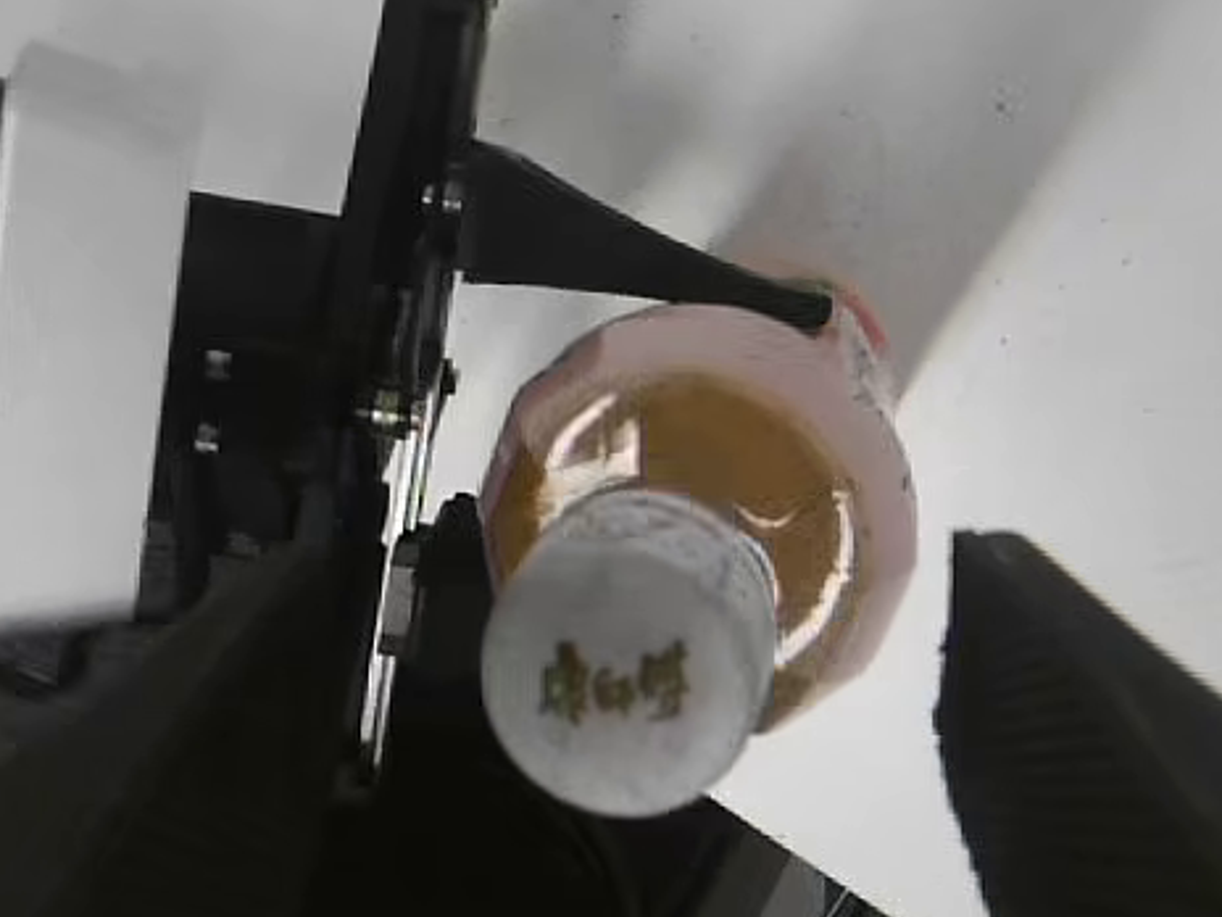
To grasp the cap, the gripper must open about 29 mm.
